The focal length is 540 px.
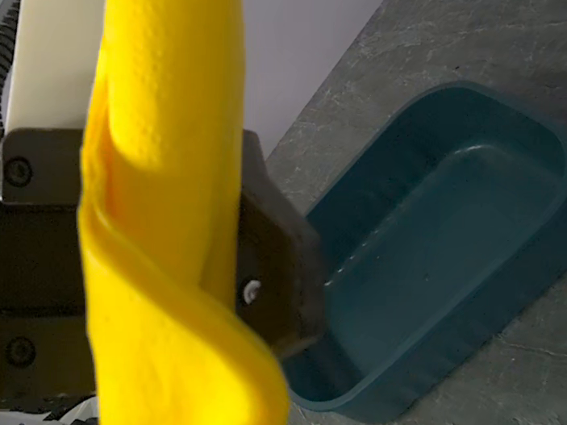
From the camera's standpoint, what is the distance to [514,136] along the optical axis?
46.1 centimetres

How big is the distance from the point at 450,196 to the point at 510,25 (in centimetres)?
16.8

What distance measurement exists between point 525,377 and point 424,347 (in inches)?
2.46

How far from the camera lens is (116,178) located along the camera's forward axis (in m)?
0.079

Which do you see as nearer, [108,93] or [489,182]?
[108,93]

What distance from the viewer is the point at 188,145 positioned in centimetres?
8.0

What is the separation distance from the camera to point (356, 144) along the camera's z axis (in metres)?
0.615

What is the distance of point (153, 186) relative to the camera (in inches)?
3.11

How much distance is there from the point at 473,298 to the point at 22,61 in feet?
1.022

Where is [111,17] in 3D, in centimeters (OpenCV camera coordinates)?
(-2.6, -2.8, 7.8)

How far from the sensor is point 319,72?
75.3cm

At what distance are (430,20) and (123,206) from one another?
23.92 inches

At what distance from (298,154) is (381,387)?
0.334 metres

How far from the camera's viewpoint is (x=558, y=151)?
1.332 feet

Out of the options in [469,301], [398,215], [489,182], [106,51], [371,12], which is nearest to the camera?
[106,51]

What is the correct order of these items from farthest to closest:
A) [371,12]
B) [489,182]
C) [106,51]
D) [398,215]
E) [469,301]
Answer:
1. [371,12]
2. [398,215]
3. [489,182]
4. [469,301]
5. [106,51]

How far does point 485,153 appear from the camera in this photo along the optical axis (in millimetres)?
493

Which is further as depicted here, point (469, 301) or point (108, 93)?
point (469, 301)

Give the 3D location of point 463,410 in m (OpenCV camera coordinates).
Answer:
(0.112, 0.123, 0.411)

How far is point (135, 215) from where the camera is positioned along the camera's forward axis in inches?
3.09

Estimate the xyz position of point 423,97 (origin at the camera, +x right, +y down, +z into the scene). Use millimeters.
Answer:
(103, -86, 480)

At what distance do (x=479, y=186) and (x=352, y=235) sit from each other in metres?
0.105
